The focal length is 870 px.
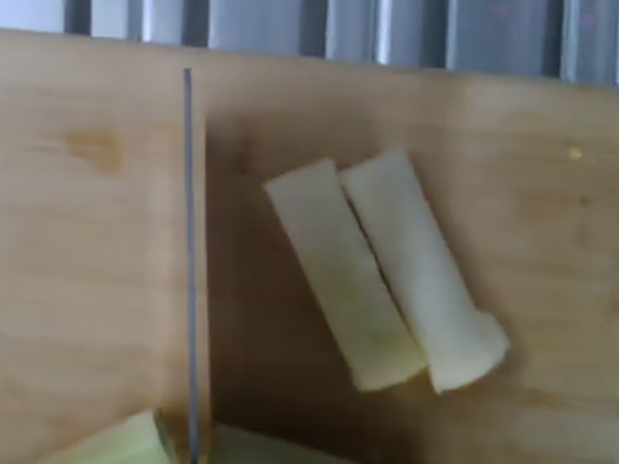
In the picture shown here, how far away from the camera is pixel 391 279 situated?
278 mm

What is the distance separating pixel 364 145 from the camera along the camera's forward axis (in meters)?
0.287

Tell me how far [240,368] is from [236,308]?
0.020 metres

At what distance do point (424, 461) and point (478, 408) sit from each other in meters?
0.025

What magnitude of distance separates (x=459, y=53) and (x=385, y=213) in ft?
0.197

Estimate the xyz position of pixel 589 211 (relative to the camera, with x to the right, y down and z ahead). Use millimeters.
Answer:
(88, -6, 292)

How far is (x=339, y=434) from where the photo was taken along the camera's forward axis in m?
0.290

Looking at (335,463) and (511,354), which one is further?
(511,354)

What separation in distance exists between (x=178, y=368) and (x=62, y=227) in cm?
6.1

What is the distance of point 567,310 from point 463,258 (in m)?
0.037

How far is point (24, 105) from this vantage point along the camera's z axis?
280 millimetres

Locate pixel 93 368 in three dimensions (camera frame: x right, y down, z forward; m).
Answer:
(-0.072, 0.045, 0.284)

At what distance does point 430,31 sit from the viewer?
0.293 metres

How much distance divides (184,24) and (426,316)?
0.402ft

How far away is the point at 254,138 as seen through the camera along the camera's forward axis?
285mm

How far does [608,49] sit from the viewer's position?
0.298 metres

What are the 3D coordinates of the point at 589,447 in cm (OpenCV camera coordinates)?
(9.0, 7.0, 29.5)

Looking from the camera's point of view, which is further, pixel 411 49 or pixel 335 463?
pixel 411 49

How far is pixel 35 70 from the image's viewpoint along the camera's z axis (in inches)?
11.02

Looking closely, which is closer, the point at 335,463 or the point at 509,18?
the point at 335,463

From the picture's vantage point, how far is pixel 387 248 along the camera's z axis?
0.912 feet
